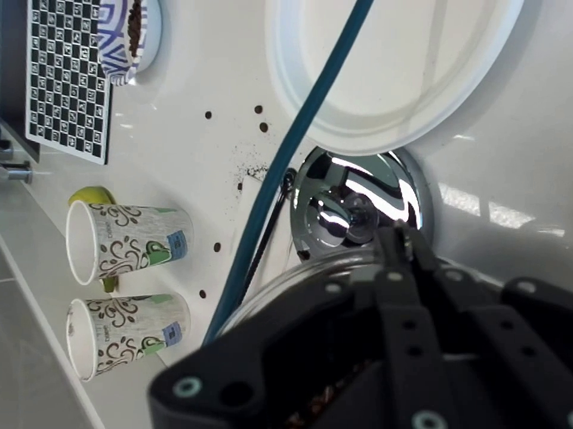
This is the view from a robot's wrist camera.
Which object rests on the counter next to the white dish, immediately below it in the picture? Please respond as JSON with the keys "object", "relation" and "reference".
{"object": "shiny metal lid", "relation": "next to", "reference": "white dish"}
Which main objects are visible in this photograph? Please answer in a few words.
Two paper cups, a checkered board, a patterned bowl, a white dish, a shiny metal lid, a blue cable
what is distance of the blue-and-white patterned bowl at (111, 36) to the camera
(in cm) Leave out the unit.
61.6
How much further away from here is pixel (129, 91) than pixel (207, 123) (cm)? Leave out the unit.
14.9
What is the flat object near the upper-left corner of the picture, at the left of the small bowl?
A black-and-white checkered board
